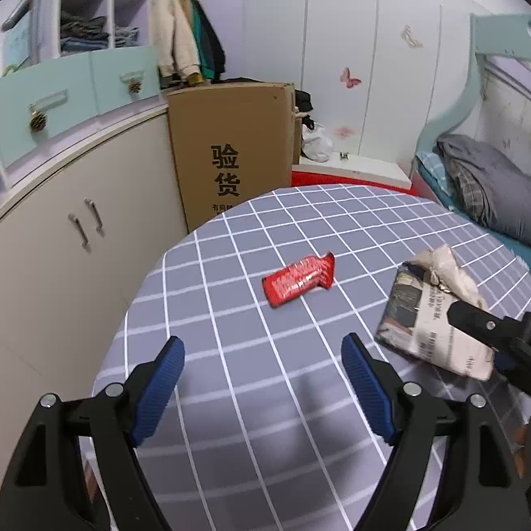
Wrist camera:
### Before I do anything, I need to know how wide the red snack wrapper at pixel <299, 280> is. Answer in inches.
1.2 inches

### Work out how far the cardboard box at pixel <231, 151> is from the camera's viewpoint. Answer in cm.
84.2 centimeters

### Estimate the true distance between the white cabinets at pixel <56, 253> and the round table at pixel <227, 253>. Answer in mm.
508 millimeters

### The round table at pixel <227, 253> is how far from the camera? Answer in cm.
25.5 centimeters

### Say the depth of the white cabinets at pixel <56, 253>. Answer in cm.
45.8 centimeters

